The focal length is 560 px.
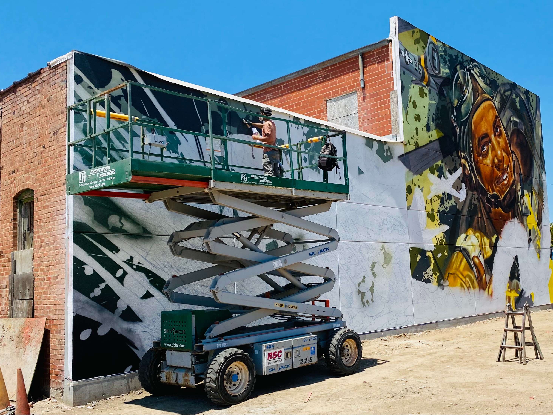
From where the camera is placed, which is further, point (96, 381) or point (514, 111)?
point (514, 111)

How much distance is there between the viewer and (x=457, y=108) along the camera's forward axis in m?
19.8

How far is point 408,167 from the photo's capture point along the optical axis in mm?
17103

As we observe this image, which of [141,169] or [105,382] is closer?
[141,169]

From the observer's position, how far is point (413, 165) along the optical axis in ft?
56.8

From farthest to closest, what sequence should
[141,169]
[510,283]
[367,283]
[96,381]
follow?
[510,283] > [367,283] > [96,381] > [141,169]

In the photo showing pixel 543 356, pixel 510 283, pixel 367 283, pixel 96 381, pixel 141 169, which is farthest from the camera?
pixel 510 283

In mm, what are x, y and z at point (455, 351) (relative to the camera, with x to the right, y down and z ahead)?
(4134, 3331, 12931)

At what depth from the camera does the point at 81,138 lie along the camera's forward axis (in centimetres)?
940

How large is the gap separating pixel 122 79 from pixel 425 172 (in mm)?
10521

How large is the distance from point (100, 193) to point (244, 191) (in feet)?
8.08

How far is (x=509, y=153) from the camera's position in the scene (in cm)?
2252

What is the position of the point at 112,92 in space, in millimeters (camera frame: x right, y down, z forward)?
(-3016, -2109, 10294)

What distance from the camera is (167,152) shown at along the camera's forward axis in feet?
36.1

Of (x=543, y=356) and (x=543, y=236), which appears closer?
(x=543, y=356)

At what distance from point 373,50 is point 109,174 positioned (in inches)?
499

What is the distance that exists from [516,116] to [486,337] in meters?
11.9

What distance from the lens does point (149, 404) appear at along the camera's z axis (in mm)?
8964

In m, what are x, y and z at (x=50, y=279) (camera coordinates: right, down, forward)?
(-3.98, 1.27, 9.85)

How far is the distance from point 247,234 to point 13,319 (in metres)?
4.93

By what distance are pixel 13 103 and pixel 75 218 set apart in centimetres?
358

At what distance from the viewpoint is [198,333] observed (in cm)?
879

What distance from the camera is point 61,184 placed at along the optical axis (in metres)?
9.93
